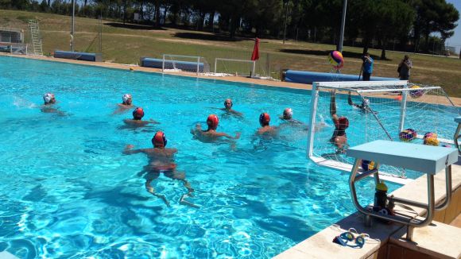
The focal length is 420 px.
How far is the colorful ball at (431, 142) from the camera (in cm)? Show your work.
Endpoints: (423, 140), (439, 142)
Physical span ≈ 26.4 cm
Apparent span = √((439 − 423)² + (142 − 140)²) = 16 px
Depth = focal length × physical span ÷ apparent span = 420 × 26.4 ÷ 16 = 693.0 cm
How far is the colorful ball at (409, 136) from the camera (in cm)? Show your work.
Endpoints: (398, 135), (417, 135)
Physical span ≈ 35.7 cm
Apparent span = 417 − 398 = 19 px
Depth = focal length × physical span ÷ apparent span = 420 × 35.7 ÷ 19 = 789.2 cm
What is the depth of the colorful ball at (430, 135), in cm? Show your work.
Endpoints: (423, 137), (437, 136)
Physical span ≈ 25.8 cm
Apparent span = √((437 − 423)² + (137 − 136)²) = 14 px
Depth = focal length × physical span ÷ apparent span = 420 × 25.8 ÷ 14 = 774.0 cm
